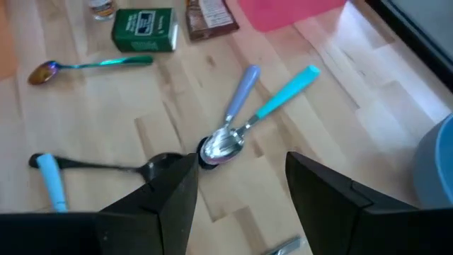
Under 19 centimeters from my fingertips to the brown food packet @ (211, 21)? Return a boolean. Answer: false
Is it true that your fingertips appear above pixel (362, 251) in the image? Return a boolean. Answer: true
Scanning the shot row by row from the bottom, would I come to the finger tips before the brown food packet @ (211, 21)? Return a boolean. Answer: true
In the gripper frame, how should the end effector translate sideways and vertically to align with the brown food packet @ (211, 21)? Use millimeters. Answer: left 35 millimeters and up 85 millimeters
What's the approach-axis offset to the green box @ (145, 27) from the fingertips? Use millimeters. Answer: 254 millimeters
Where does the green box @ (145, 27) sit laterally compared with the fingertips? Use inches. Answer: left 4.9 inches
